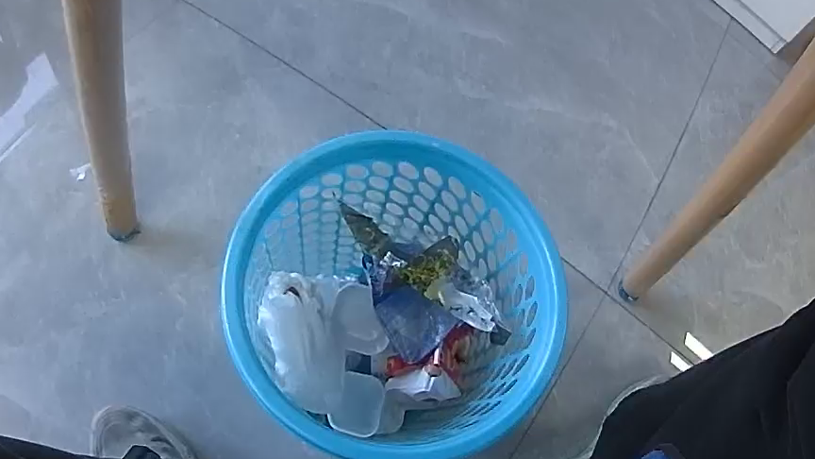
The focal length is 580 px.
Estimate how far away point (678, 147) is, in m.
0.879
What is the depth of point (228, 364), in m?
0.635
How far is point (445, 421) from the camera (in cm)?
51.2
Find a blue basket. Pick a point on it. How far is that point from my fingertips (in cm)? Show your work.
Where the fingertips would meet: at (399, 443), depth ~ 13.1 cm
Blue basket: at (421, 187), depth ~ 52.5 cm
Ahead = object depth - fingertip depth = 52.5 - 13.1 = 39.4 cm
Right of the fingertips ~ 1.9 cm
Down from the fingertips ~ -13.1 cm
Total distance = sqrt(ahead**2 + right**2 + down**2) = sqrt(39.4**2 + 1.9**2 + (-13.1)**2) = 41.6 cm
